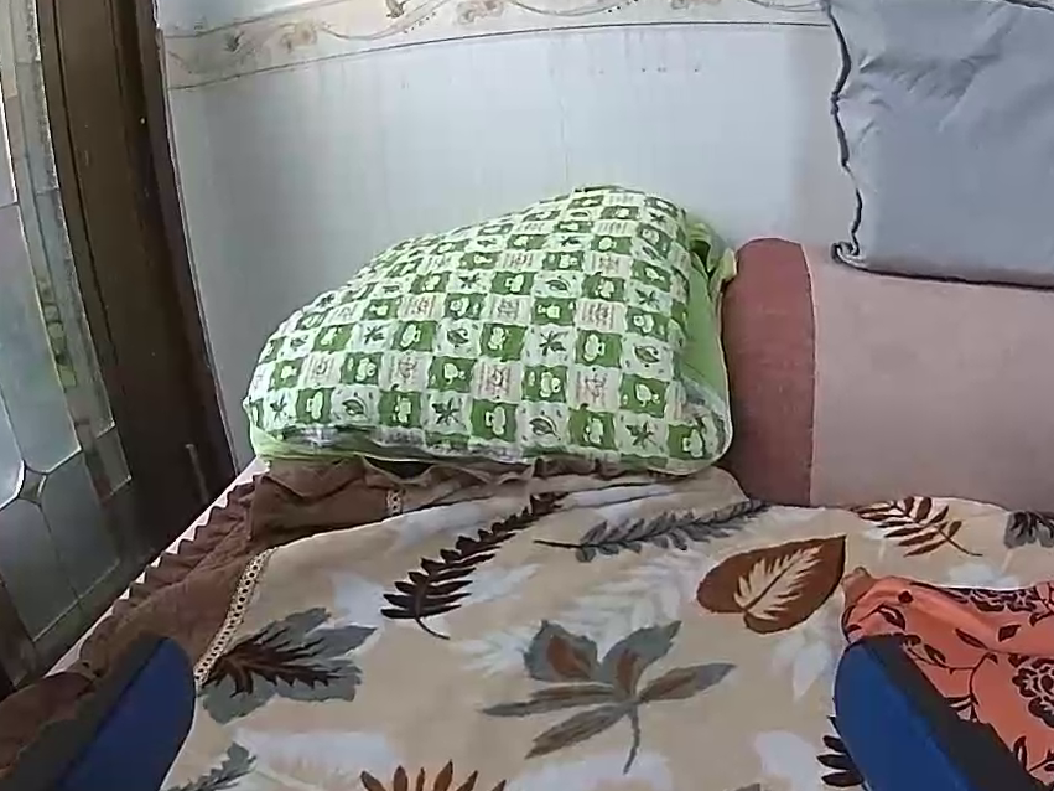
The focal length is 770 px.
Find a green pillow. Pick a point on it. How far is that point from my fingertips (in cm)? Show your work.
Where the fingertips would meet: pixel (510, 620), depth ≈ 13.1 cm
Green pillow: pixel (557, 325), depth ≈ 76.7 cm
Ahead = object depth - fingertip depth = 76.7 - 13.1 = 63.6 cm
Right of the fingertips ≈ 4.7 cm
Down from the fingertips ≈ -13.1 cm
Distance = √(ahead² + right² + down²) = √(63.6² + 4.7² + (-13.1)²) = 65.1 cm
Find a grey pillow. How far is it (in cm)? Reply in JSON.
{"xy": [1011, 140], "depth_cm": 72.6}
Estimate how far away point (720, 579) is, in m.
0.650
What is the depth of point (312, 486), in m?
0.723
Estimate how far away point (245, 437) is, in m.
1.324
